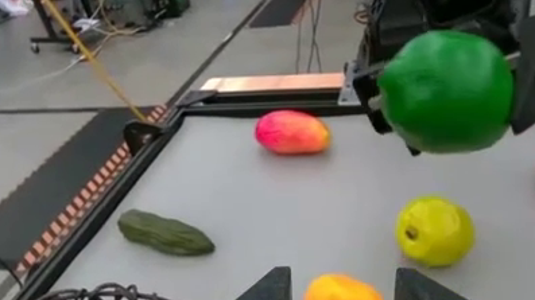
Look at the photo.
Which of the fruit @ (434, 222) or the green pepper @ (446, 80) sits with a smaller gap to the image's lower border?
the fruit
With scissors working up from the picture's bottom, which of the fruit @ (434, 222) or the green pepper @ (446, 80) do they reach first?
the fruit
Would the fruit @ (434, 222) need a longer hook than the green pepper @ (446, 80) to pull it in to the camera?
yes
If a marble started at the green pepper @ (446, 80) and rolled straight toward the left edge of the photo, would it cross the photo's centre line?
yes
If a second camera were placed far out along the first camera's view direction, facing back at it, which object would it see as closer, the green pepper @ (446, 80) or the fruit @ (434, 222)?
the fruit
